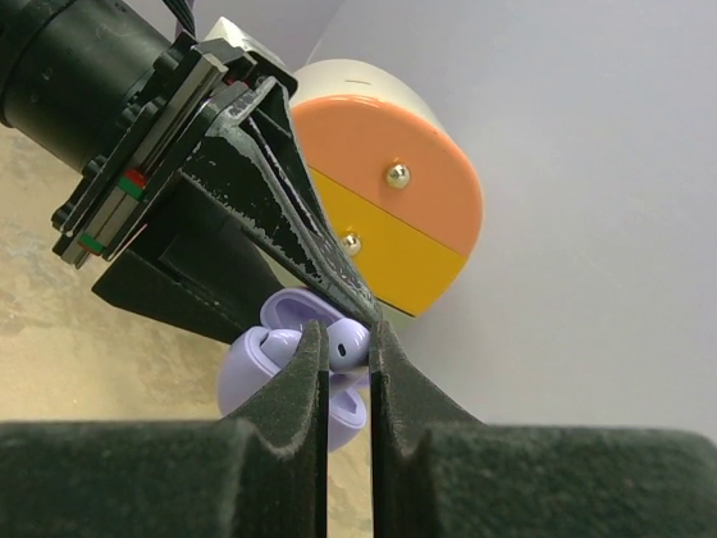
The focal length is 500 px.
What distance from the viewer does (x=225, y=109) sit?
0.139 metres

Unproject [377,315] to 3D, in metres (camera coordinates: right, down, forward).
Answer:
(0.006, 0.015, 0.166)

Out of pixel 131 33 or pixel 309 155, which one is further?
pixel 309 155

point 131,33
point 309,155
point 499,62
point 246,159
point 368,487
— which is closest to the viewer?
point 246,159

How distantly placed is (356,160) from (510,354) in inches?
10.91

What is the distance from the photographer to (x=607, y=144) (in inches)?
19.18

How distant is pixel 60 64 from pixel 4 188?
0.374m

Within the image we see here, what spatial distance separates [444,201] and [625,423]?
0.271m

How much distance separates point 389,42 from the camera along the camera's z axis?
0.661 metres

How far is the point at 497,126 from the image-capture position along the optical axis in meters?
0.561

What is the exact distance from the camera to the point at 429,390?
9.3 cm

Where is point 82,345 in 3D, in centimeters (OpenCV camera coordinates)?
(-20.8, 5.8, 37.4)

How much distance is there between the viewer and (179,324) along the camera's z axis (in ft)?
0.534

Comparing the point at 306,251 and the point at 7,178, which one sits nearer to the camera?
the point at 306,251

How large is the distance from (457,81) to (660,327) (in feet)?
1.135

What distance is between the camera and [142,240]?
156 millimetres

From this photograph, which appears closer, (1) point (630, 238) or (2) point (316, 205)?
(2) point (316, 205)

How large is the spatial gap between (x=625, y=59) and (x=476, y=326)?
304mm

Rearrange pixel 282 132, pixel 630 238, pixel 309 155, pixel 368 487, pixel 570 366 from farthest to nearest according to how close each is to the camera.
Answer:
1. pixel 570 366
2. pixel 630 238
3. pixel 368 487
4. pixel 309 155
5. pixel 282 132

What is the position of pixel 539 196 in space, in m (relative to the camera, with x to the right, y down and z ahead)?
(0.190, -0.076, 0.528)

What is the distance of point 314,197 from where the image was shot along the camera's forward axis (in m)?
0.187

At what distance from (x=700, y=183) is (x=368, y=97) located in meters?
0.301

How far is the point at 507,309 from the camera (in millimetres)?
547
